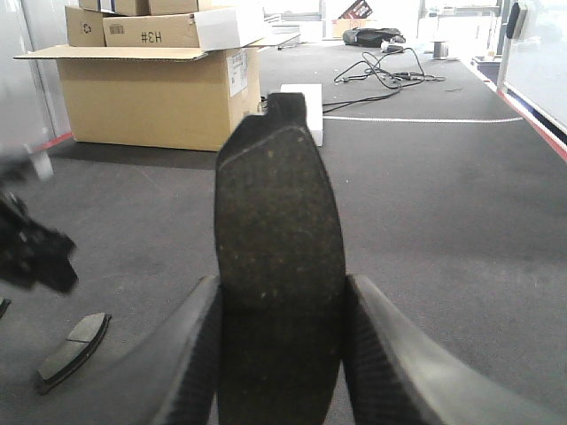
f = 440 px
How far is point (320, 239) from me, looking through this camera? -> 119mm
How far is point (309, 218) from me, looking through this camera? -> 118mm
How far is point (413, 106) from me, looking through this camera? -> 1472mm
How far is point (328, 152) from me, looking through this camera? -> 1080mm
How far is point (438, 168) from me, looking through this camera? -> 964mm
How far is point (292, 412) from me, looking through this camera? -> 127mm
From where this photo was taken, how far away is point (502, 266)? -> 625mm
